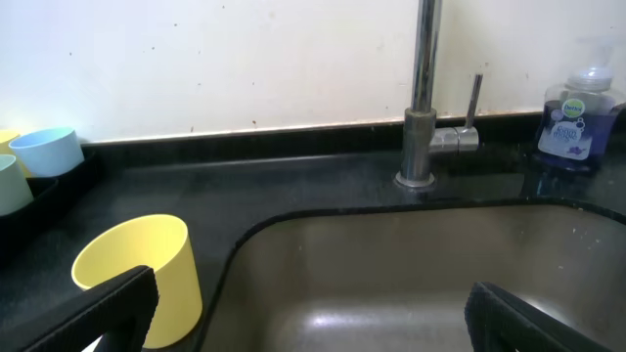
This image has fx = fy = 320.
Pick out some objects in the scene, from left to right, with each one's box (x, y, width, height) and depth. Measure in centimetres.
- black tray: [0, 152, 103, 114]; 41.4 cm
- light blue cup: [9, 127, 75, 50]; 43.5 cm
- yellow cup: [71, 214, 131, 134]; 26.5 cm
- metal sink: [203, 205, 423, 147]; 43.8 cm
- silver faucet: [396, 0, 86, 188]; 38.3 cm
- purple soap bottle: [533, 38, 93, 134]; 40.1 cm

